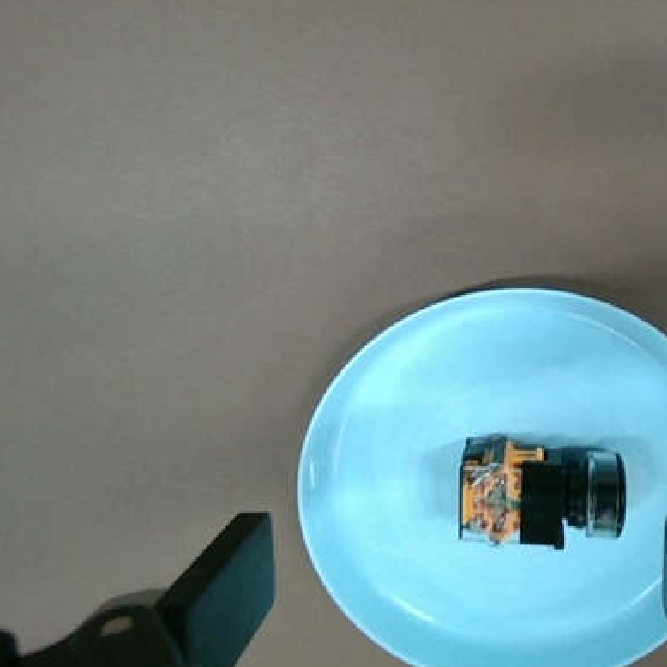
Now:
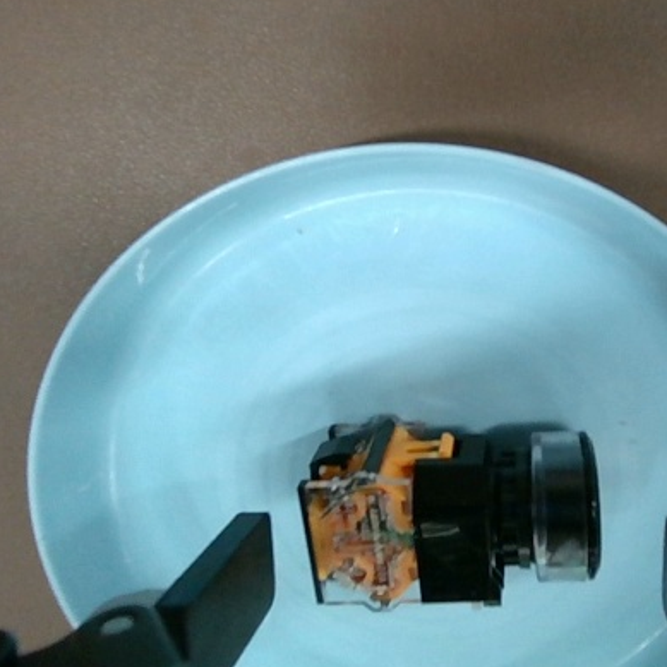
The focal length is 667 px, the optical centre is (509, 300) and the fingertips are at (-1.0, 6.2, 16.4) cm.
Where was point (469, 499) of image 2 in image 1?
[552, 484]
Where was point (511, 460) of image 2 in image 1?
[576, 465]
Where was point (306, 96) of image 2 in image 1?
[473, 257]
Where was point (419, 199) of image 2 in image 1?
[533, 315]
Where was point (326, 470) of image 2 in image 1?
[470, 462]
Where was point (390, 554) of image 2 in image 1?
[504, 513]
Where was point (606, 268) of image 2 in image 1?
[635, 359]
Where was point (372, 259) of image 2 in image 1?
[502, 345]
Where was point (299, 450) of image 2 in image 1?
[445, 451]
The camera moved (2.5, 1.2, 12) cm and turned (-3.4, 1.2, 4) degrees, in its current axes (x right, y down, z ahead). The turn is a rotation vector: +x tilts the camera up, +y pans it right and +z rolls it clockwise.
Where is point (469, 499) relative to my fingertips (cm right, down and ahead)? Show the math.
Match in image 1: (552, 484)
Lens distortion: small
With the camera's turn undone = (552, 484) rotated by (3.4, -1.2, -4) degrees = (549, 439)
Shift in x = 549 − 469 = 80 px
Pixels from centre = 549 − 509 = 40 px
Depth = (focal length × move right − pixels from centre × move ahead) ÷ shift = (667 × 2.5 − 40 × 12) ÷ 80 = (1667.5 − 480) ÷ 80 = 1187.5 ÷ 80 = 14.8 cm
Right of the camera = (x − centre x) × depth ÷ focal length = (469 − 509) × 14.8 ÷ 667 = -0.9 cm
Down from the camera = (y − centre y) × depth ÷ focal length = (499 − 300) × 14.8 ÷ 667 = 4.4 cm
From the fingertips = (right, down, depth) − fingertips = (-0.9, 4.4, 14.8) − (-1.0, 6.2, 16.4) = (0.1, -1.8, -1.6) cm
Would closing now pinch that exact spot? no
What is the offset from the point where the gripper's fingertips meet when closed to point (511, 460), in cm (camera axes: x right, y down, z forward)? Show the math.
Match in image 1: (576, 465)
Lens distortion: small
With the camera's turn undone = (576, 465) rotated by (3.4, -1.2, -4) degrees = (571, 419)
Shift in x = 571 − 511 = 60 px
Pixels from centre = 571 − 509 = 62 px
Depth = (focal length × move right − pixels from centre × move ahead) ÷ shift = (667 × 2.5 − 62 × 12) ÷ 60 = (1667.5 − 744) ÷ 60 = 923.5 ÷ 60 = 15.4 cm
Right of the camera = (x − centre x) × depth ÷ focal length = (511 − 509) × 15.4 ÷ 667 = 0.0 cm
Down from the camera = (y − centre y) × depth ÷ focal length = (460 − 300) × 15.4 ÷ 667 = 3.7 cm
From the fingertips = (right, down, depth) − fingertips = (0.0, 3.7, 15.4) − (-1.0, 6.2, 16.4) = (1.0, -2.5, -1.0) cm
Would closing now pinch that exact spot? no
